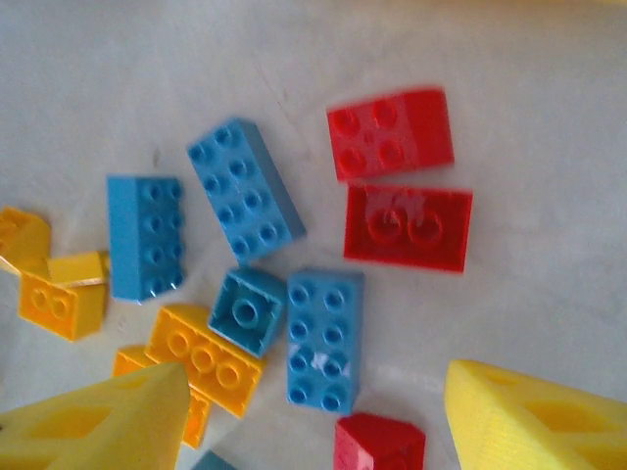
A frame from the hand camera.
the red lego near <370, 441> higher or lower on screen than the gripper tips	lower
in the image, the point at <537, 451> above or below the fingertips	below
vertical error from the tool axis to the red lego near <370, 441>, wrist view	down by 8.6 cm
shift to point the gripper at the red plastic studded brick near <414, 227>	right by 4.0 cm, up by 0.8 cm
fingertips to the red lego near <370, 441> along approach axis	4.6 cm
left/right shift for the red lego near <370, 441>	right by 2.6 cm
